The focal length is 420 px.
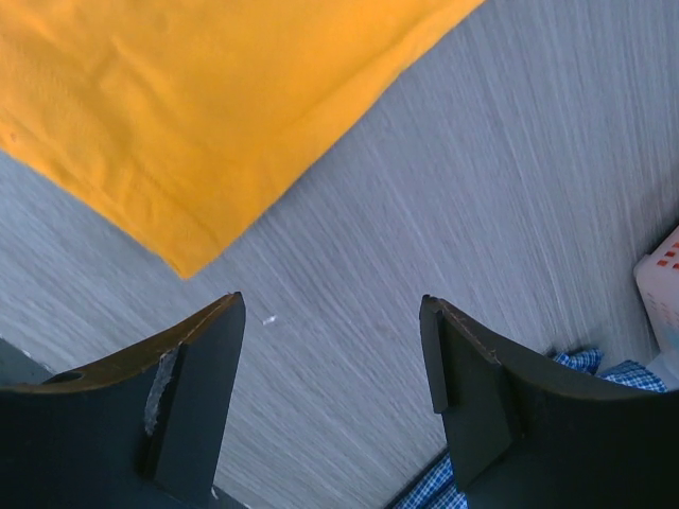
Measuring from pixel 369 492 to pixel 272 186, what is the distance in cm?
27.1

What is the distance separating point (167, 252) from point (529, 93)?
234 millimetres

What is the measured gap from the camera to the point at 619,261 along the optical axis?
36.6cm

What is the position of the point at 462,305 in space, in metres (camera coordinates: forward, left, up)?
(0.303, -0.088, -0.038)

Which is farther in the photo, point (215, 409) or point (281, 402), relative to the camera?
point (281, 402)

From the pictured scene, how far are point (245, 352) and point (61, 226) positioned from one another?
0.12 m

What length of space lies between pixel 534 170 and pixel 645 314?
0.25m

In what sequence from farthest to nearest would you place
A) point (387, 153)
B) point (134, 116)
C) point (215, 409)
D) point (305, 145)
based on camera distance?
point (387, 153)
point (305, 145)
point (134, 116)
point (215, 409)

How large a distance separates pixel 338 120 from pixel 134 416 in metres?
0.17

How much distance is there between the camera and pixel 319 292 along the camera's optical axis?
0.25 m

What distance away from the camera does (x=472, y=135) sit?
254 millimetres

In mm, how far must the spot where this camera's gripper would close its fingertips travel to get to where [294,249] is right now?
88

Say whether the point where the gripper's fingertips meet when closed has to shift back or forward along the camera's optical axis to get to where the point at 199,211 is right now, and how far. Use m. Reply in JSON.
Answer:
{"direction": "forward", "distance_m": 0.039}

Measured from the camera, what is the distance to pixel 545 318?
1.150 ft

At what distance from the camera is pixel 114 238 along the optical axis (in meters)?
0.19

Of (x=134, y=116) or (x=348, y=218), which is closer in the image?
(x=134, y=116)

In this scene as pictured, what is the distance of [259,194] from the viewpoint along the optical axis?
0.20 metres

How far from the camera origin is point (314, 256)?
0.781 ft

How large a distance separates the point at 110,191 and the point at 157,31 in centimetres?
6.9

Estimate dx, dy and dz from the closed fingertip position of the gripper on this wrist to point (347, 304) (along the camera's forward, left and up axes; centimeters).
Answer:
(11.1, -0.7, -1.4)

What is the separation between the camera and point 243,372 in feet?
0.81

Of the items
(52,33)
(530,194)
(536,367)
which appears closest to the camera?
(536,367)

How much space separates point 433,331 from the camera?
135 millimetres

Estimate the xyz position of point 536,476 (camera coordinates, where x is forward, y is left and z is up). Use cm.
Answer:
(6.8, -3.2, -3.7)

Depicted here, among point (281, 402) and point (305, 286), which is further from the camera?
point (281, 402)

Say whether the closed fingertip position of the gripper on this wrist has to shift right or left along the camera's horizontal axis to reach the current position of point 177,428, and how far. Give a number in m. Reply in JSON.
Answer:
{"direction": "left", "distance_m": 0.032}

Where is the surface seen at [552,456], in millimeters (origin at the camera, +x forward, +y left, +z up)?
(61, -31, -30)
